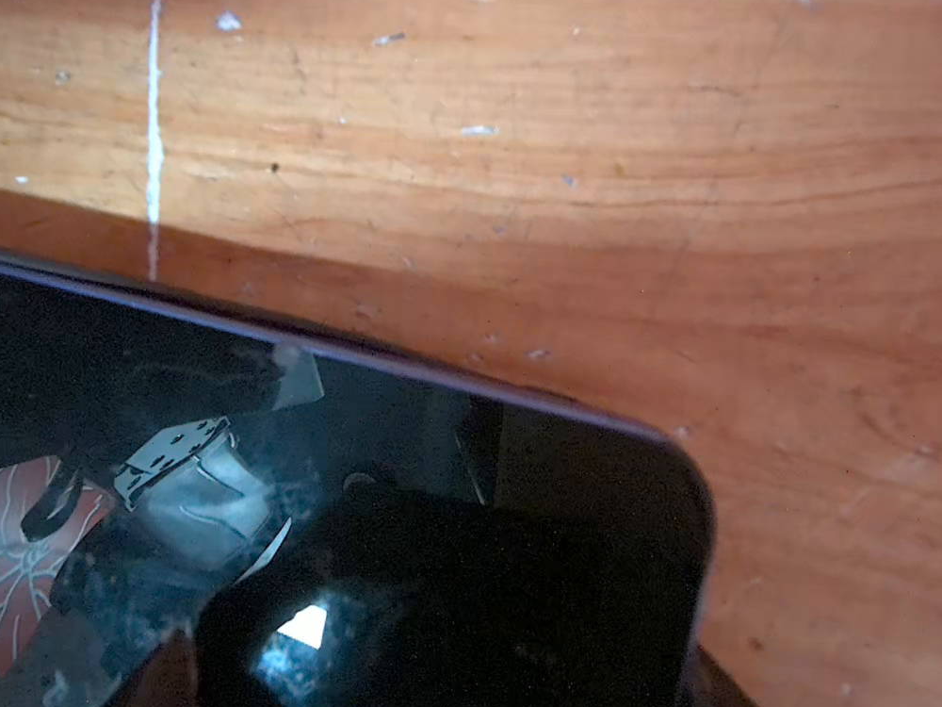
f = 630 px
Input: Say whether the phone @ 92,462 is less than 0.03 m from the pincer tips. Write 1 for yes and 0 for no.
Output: 0
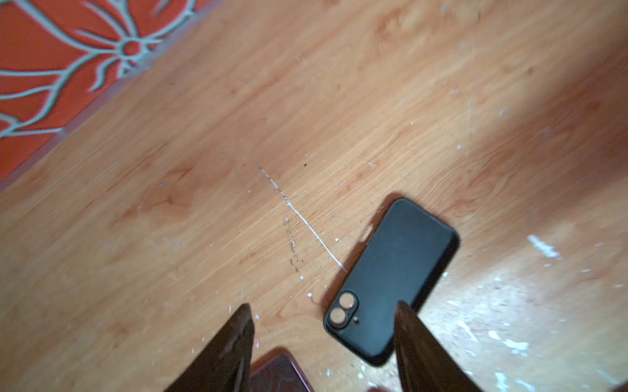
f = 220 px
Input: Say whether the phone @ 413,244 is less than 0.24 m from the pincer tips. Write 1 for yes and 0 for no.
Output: 1
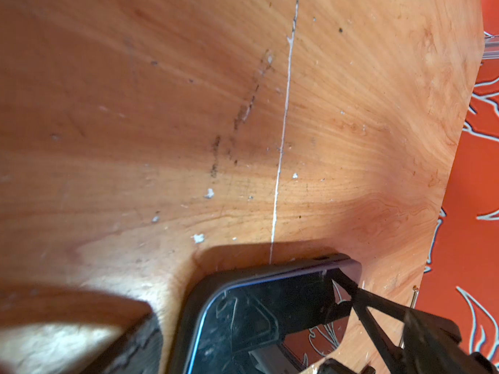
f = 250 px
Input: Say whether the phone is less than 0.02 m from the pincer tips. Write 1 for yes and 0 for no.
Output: 0
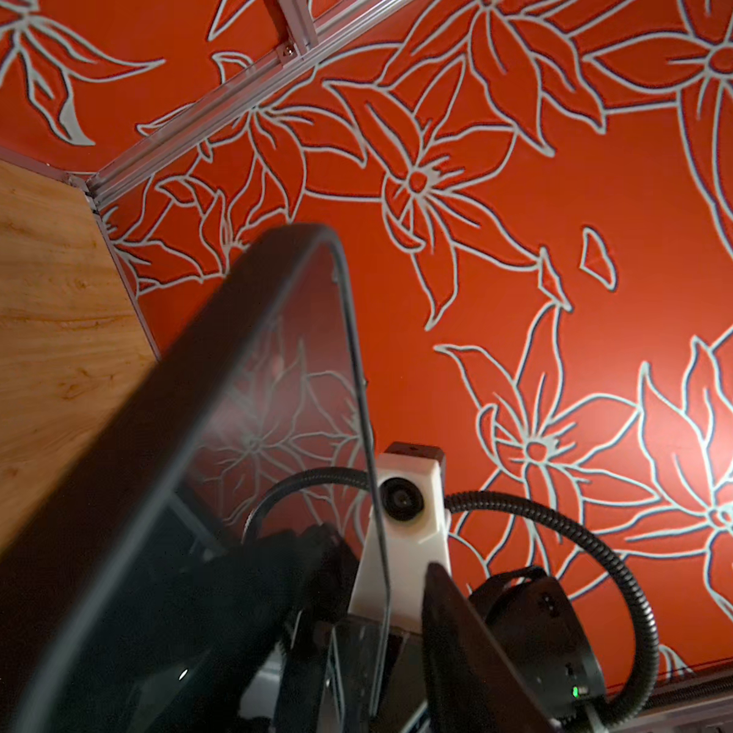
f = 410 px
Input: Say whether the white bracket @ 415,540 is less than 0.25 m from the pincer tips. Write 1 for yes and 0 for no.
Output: 1
